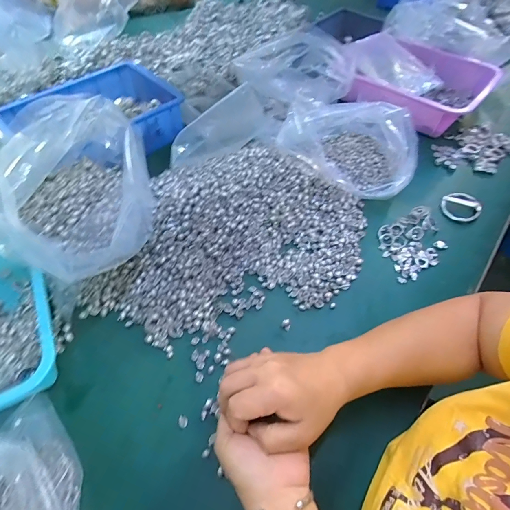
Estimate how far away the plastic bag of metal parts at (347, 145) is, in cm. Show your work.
Endpoints: (276, 145), (418, 145)
Real span ≈ 23.7 cm
Apparent span = 418 - 276 = 142 px
Focal length ≈ 320 px
Depth = focal length × real span / apparent span = 320 × 23.7 / 142 = 53.4 cm
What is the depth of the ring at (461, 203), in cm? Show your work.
Endpoints: (439, 207), (482, 207)
Real span ≈ 7.1 cm
Apparent span = 482 - 439 = 43 px
Depth = focal length × real span / apparent span = 320 × 7.1 / 43 = 52.8 cm
